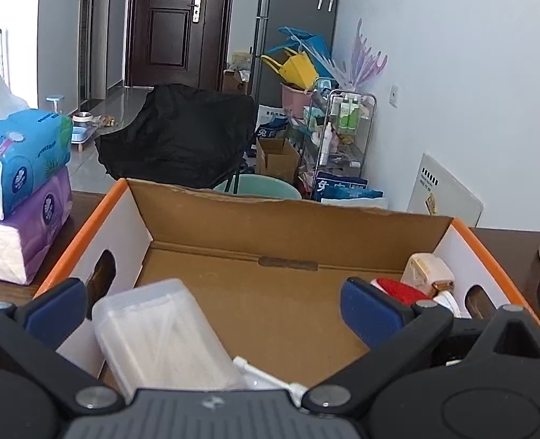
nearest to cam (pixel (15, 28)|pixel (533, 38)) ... Pixel (533, 38)
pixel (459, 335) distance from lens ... 91 millimeters
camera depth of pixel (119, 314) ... 213 millimeters
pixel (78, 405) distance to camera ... 55 millimeters
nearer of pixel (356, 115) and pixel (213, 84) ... Pixel (356, 115)
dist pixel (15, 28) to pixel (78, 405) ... 2671 millimeters
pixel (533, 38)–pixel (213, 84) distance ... 3847 millimeters
